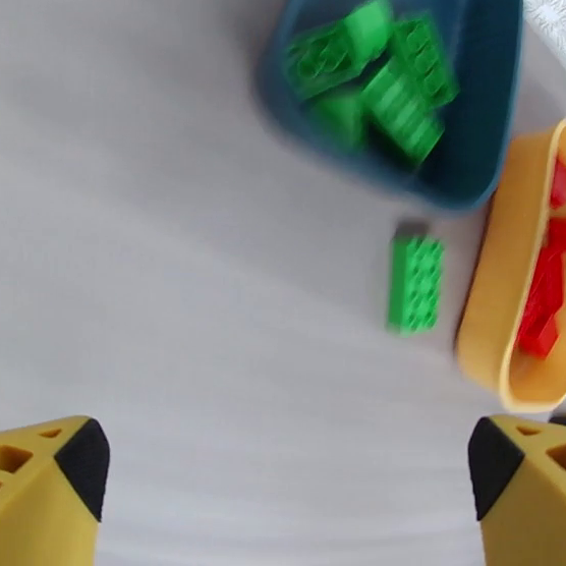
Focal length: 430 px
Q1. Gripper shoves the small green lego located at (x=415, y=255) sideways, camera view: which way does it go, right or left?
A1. right

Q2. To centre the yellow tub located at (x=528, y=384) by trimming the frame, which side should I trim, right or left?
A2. left

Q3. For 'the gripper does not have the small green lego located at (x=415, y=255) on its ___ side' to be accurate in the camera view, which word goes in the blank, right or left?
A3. left

